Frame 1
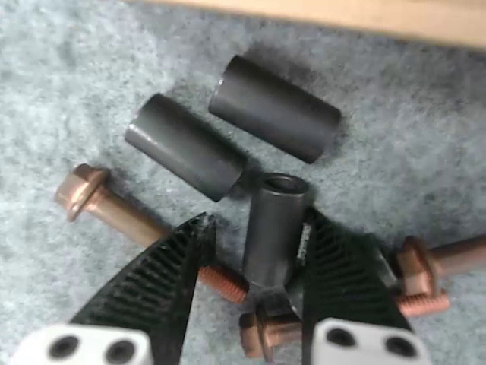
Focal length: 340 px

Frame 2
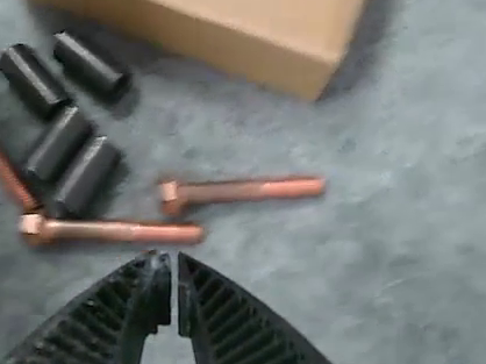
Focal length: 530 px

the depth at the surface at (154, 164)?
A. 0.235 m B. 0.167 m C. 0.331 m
A. 0.235 m
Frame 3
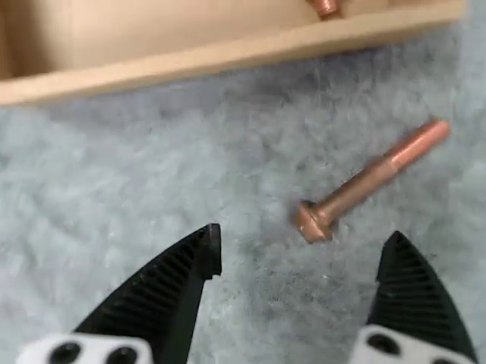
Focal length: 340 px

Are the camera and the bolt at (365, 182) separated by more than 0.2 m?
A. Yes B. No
B. No
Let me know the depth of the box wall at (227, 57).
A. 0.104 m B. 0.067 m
A. 0.104 m
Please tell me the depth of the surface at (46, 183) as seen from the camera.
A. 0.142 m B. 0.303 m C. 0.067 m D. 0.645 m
A. 0.142 m
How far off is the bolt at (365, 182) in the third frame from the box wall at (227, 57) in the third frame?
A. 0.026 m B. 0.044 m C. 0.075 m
C. 0.075 m
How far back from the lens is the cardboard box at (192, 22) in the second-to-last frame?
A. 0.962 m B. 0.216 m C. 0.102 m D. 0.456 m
B. 0.216 m
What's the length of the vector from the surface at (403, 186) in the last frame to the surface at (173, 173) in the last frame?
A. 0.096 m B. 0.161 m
A. 0.096 m
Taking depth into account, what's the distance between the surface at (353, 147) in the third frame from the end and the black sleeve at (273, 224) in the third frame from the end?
0.032 m
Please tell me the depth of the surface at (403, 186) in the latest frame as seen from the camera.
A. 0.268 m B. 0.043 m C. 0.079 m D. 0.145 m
D. 0.145 m
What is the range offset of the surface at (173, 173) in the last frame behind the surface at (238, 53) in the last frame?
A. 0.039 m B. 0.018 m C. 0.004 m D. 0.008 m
A. 0.039 m
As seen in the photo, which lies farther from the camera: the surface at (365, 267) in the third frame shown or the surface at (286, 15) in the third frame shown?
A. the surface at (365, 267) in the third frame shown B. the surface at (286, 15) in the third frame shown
A. the surface at (365, 267) in the third frame shown
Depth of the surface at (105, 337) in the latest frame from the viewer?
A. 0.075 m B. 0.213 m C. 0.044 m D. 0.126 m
A. 0.075 m
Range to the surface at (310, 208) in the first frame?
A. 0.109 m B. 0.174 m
A. 0.109 m
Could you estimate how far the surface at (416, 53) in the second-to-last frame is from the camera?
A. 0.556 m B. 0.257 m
B. 0.257 m
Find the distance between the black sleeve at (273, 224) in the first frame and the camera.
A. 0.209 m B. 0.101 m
B. 0.101 m
